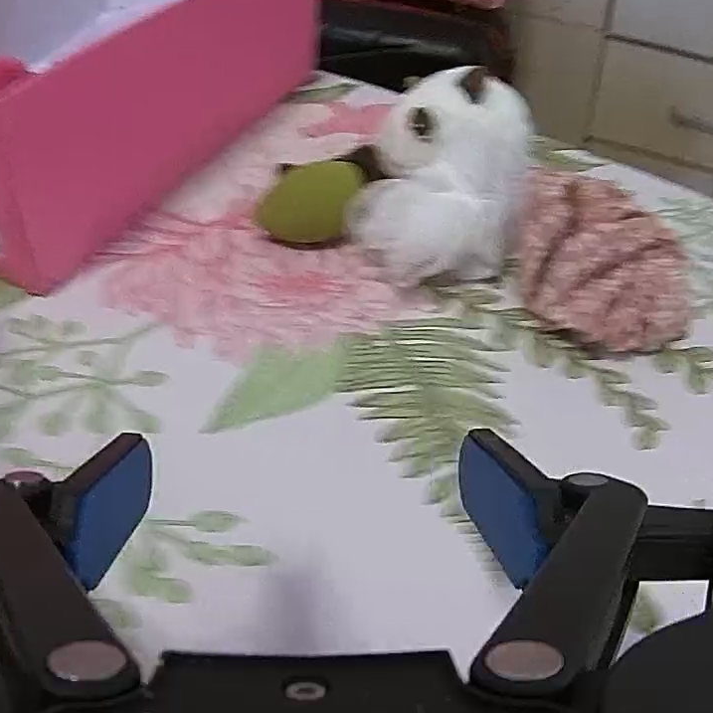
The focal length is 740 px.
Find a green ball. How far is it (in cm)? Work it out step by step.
Location: (304, 206)
Edge pixels: (290, 244), (325, 161)
Span in pixels = sqrt((325 - 290)^2 + (244 - 161)^2) = 90 px
Real span ≈ 4.5 cm
Depth = focal length * real span / span in pixels = 740 * 4.5 / 90 = 37.0 cm
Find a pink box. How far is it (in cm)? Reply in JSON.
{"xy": [155, 31], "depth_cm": 34.8}
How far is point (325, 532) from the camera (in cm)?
25.3
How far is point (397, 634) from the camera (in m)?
0.222
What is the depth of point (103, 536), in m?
0.112
